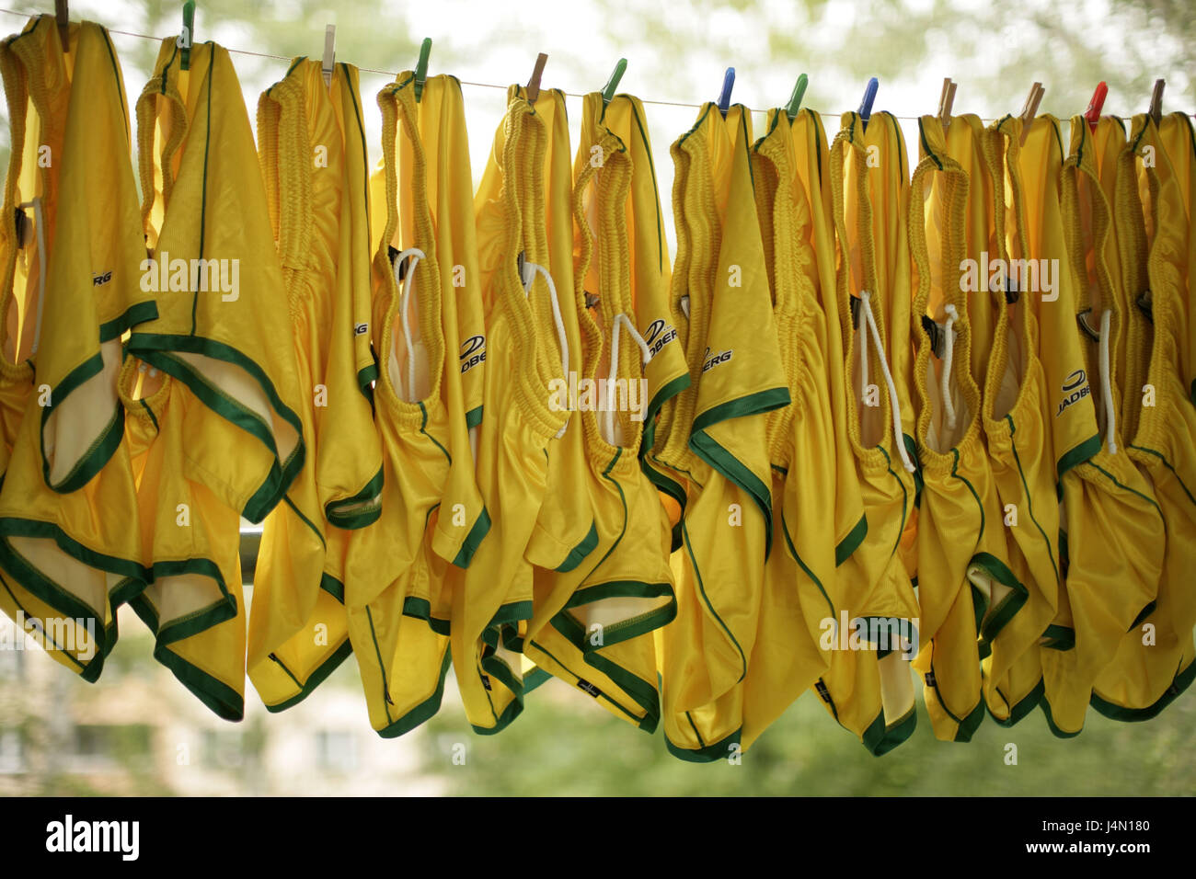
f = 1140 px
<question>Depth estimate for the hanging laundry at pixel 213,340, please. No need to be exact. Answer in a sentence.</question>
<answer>In camera coordinates, the hanging laundry at pixel 213,340 has a depth of 0.78 m.</answer>
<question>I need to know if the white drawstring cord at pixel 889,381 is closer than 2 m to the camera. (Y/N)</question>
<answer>Y</answer>
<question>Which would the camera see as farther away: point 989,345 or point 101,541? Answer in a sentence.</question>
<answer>Comparing point 101,541 and point 989,345, the more distant object is point 989,345.</answer>
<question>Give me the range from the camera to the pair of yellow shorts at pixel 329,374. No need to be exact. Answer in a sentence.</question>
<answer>The range from the camera to the pair of yellow shorts at pixel 329,374 is 0.84 m.</answer>
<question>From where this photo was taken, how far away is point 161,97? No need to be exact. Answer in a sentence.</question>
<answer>The photo places point 161,97 at a depth of 0.84 m.</answer>
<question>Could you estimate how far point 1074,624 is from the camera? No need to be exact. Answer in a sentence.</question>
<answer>The depth of point 1074,624 is 0.94 m.</answer>
